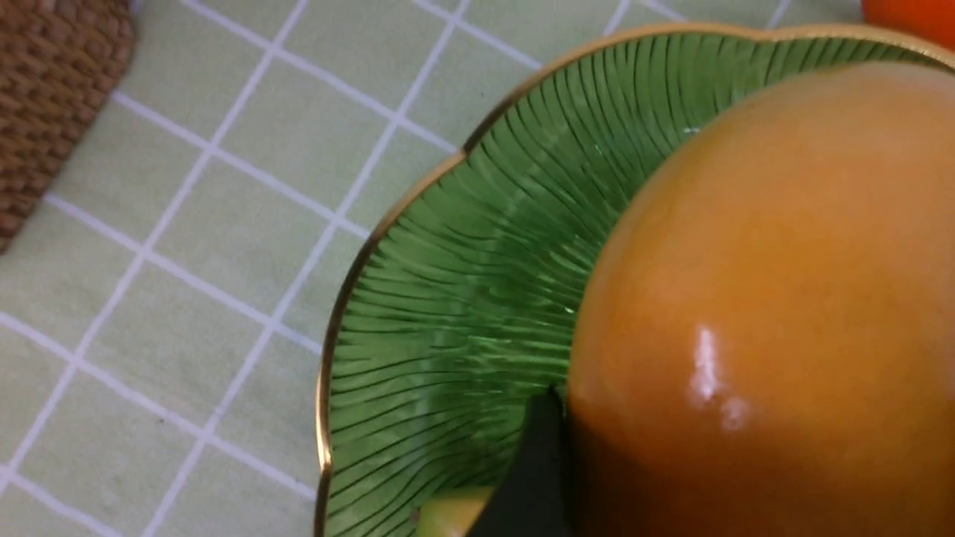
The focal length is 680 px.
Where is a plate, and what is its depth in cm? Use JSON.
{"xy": [456, 312], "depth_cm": 21.5}
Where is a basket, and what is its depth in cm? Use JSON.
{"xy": [64, 36], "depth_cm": 19.4}
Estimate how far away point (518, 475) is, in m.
0.09
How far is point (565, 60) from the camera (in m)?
0.19
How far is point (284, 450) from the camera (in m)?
0.21
